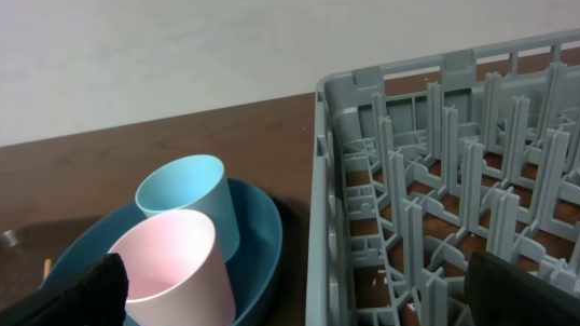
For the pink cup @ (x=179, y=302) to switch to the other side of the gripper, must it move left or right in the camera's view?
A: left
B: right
B: right
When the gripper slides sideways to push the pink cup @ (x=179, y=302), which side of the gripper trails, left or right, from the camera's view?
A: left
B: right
B: right
